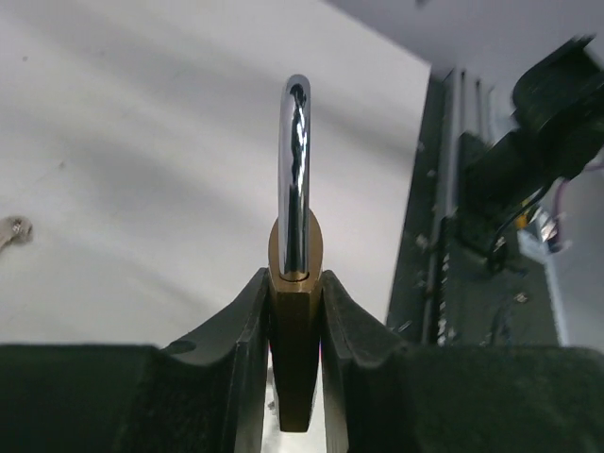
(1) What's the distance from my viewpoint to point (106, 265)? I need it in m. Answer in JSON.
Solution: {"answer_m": 0.205}
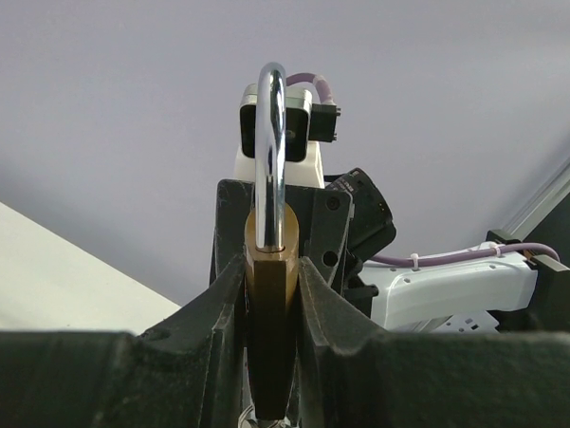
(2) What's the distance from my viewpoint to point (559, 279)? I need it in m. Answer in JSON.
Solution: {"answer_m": 0.355}
